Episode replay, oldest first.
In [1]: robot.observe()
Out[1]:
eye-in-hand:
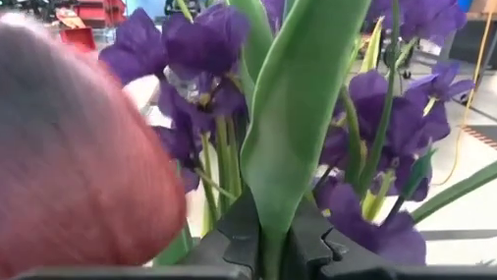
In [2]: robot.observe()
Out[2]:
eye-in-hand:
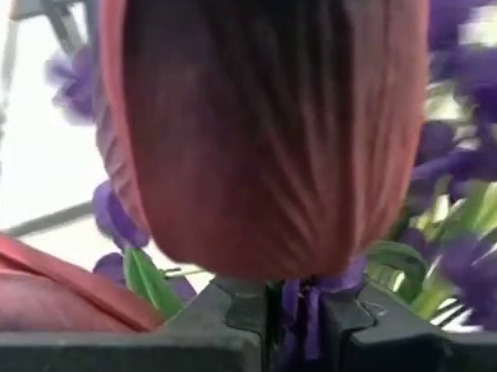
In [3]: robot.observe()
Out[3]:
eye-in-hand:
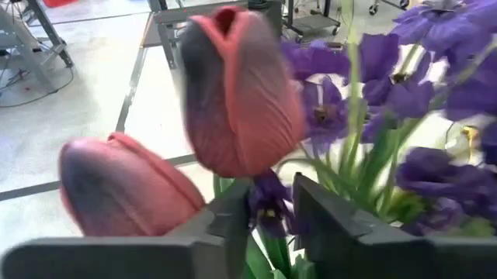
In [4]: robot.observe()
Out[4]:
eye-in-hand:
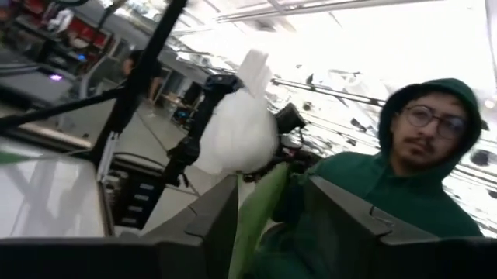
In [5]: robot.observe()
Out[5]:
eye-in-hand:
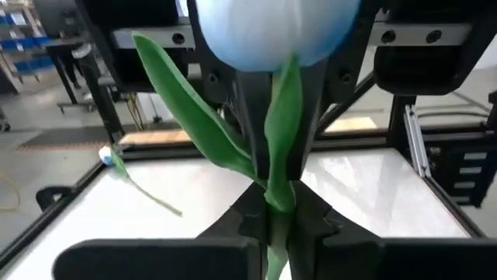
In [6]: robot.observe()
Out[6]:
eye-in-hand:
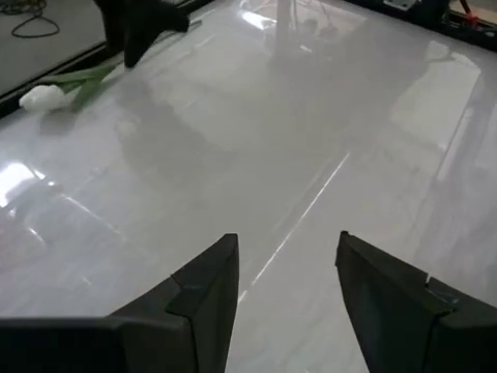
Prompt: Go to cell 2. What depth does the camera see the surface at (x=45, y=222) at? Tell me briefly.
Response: Estimated at 1.584 meters.

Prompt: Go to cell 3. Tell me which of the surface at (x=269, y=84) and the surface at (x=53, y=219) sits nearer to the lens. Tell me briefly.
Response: The surface at (x=269, y=84) is closer.

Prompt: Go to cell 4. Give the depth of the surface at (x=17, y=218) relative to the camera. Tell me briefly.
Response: Roughly 0.393 meters.

